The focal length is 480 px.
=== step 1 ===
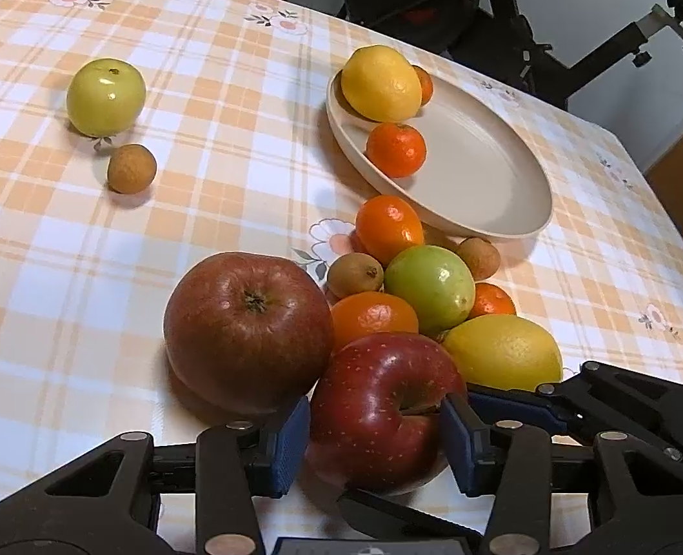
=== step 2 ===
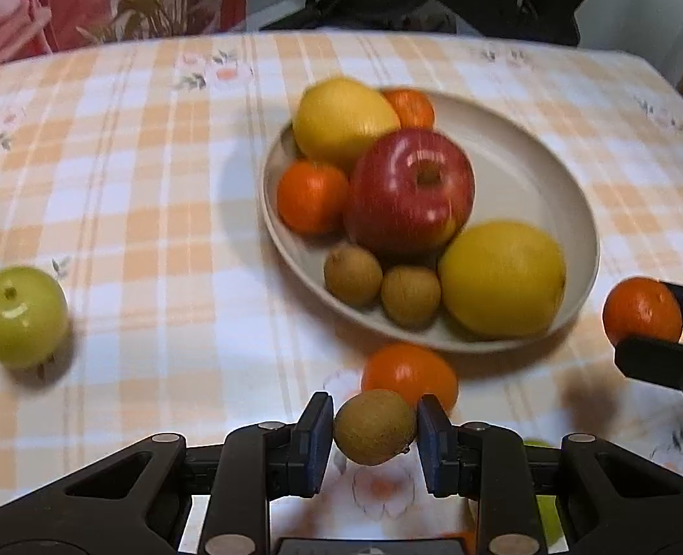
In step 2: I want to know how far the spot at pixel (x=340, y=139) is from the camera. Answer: Measured from the camera, the spot at pixel (x=340, y=139) is 246 mm away.
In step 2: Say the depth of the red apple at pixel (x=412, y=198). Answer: Along the camera's viewing axis, the red apple at pixel (x=412, y=198) is 212 mm out.
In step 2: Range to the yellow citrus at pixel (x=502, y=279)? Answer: The yellow citrus at pixel (x=502, y=279) lies at roughly 198 mm from the camera.
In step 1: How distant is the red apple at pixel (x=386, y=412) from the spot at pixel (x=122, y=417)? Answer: As the crow flies, the spot at pixel (x=122, y=417) to the red apple at pixel (x=386, y=412) is 107 mm.
